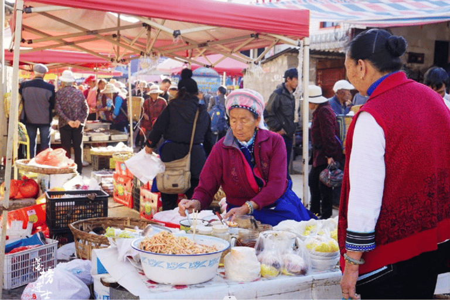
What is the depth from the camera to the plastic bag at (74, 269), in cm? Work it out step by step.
Edges: (58, 263), (91, 282)
Actual size parallel to the image plane ≈ 29.9 cm
Size in the image = sqrt((91 - 58)^2 + (282 - 263)^2) = 38 px
Focal length ≈ 460 px
Distance = focal length * actual size / size in the image = 460 * 29.9 / 38 = 361.9 cm
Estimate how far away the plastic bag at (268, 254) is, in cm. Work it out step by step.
Edges: (262, 232), (273, 277)
Actual size parallel to the image plane ≈ 23.1 cm
Size in the image = sqrt((273 - 262)^2 + (277 - 232)^2) = 46 px
Distance = focal length * actual size / size in the image = 460 * 23.1 / 46 = 231.0 cm
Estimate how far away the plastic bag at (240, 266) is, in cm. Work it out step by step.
Edges: (223, 264), (260, 264)
Actual size parallel to the image plane ≈ 17.2 cm
Size in the image = 260 - 223 = 37 px
Distance = focal length * actual size / size in the image = 460 * 17.2 / 37 = 213.8 cm
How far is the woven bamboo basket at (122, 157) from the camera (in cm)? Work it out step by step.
Edges: (112, 155), (135, 154)
Actual size parallel to the image plane ≈ 35.6 cm
Size in the image = sqrt((135 - 112)^2 + (155 - 154)^2) = 23 px
Distance = focal length * actual size / size in the image = 460 * 35.6 / 23 = 712.0 cm
